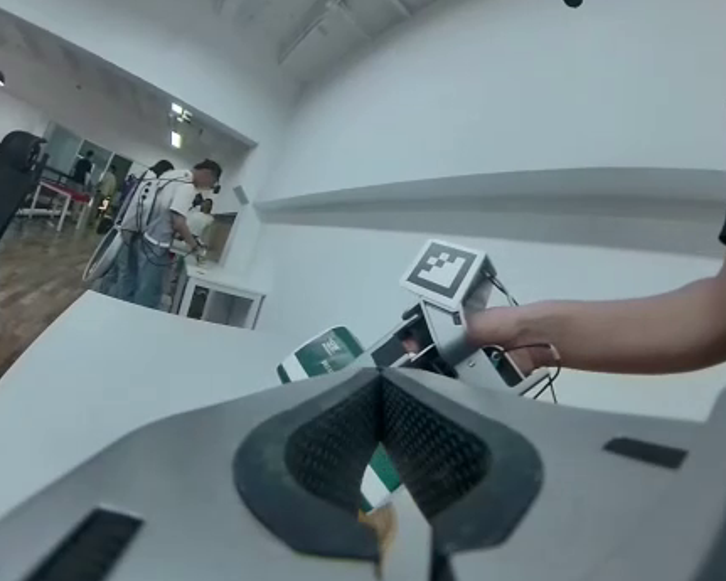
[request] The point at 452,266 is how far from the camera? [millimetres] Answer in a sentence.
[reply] The camera sees the point at 452,266 at a depth of 233 mm.
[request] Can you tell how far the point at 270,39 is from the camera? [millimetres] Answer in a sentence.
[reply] Relative to the camera, the point at 270,39 sits at a depth of 1946 mm.
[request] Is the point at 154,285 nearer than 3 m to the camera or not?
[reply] Yes
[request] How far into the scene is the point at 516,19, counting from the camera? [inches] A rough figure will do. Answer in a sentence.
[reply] In this image, the depth of the point at 516,19 is roughly 24 in.
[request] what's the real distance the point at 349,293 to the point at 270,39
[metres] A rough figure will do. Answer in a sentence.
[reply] The vector from the point at 349,293 to the point at 270,39 has a length of 3.09 m.
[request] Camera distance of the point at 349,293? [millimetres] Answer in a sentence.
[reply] Relative to the camera, the point at 349,293 sits at a depth of 1261 mm.
